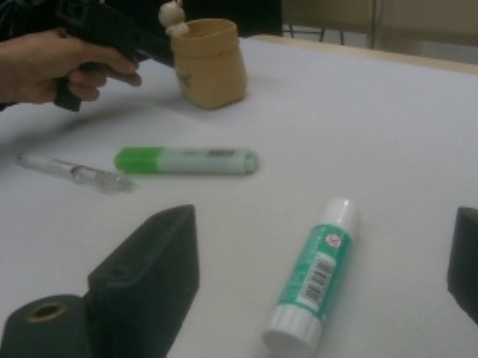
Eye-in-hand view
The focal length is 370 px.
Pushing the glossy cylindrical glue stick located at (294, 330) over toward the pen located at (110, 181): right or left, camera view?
left
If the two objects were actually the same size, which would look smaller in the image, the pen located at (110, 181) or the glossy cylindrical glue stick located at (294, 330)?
the pen
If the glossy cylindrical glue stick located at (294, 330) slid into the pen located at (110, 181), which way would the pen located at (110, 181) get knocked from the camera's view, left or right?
left
